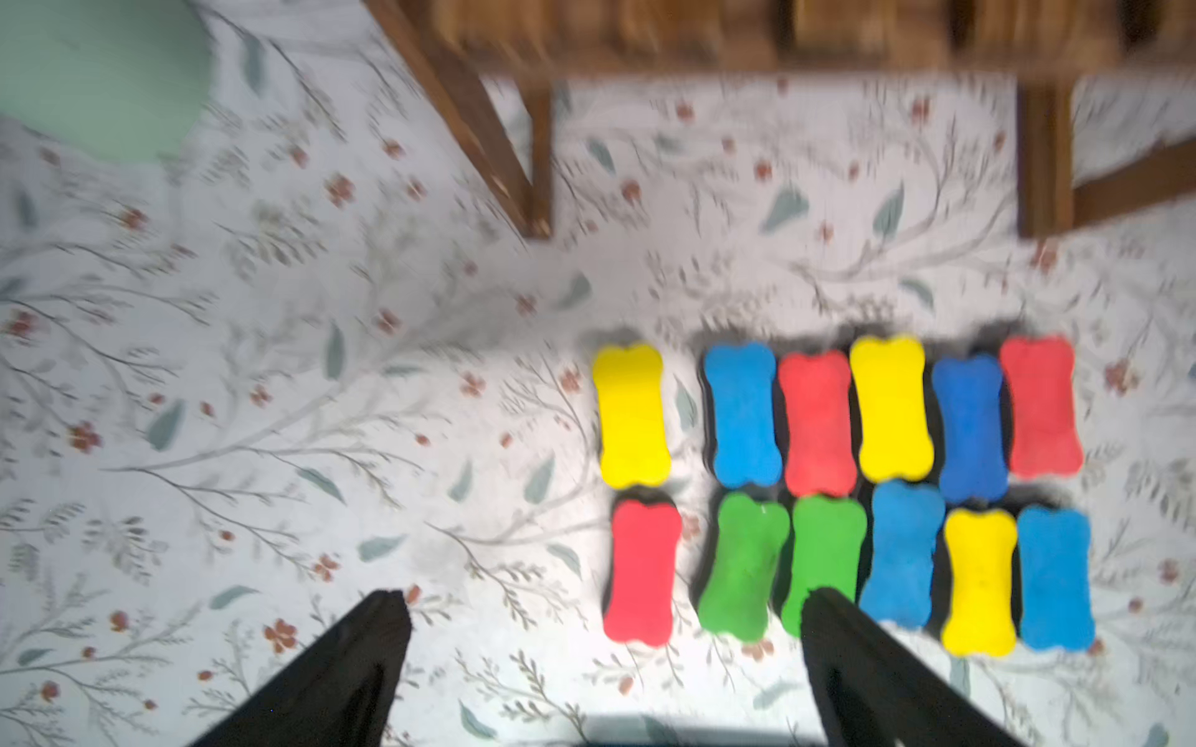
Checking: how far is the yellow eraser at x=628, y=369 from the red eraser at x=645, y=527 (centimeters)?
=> 8.0 cm
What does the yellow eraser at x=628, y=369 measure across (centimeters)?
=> 3.4 cm
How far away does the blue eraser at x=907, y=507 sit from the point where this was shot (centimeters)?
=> 22.2 cm
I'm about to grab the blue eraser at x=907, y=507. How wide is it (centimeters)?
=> 3.1 cm
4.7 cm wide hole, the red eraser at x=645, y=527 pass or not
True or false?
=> true
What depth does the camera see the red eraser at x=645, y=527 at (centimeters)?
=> 22.5 cm
